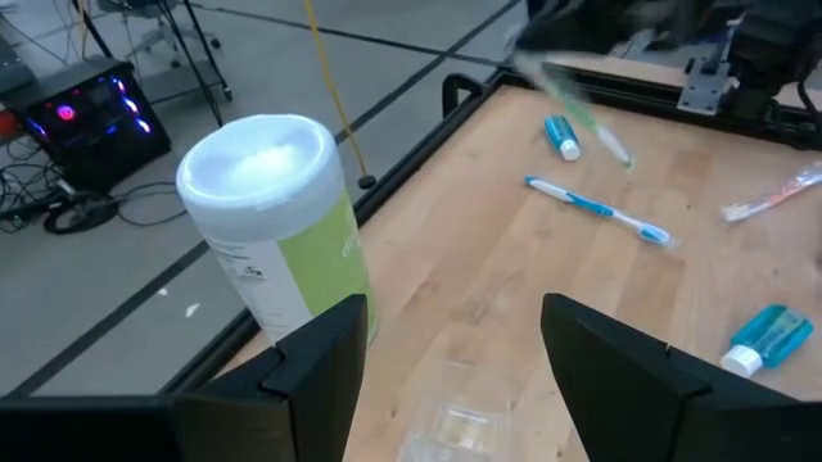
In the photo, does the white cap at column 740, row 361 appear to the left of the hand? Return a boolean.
false
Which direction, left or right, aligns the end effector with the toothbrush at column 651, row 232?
Looks like right.
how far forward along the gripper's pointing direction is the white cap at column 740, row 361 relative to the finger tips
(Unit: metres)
That'd be 0.19 metres.
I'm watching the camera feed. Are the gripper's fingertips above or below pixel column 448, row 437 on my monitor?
In the photo, the gripper's fingertips are above pixel column 448, row 437.
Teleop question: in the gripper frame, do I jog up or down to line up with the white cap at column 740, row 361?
Move the gripper down.
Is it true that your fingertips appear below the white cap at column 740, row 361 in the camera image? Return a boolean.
False.
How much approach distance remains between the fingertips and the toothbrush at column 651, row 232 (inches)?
13 inches forward.
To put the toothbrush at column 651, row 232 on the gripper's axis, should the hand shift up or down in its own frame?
Move the gripper down.
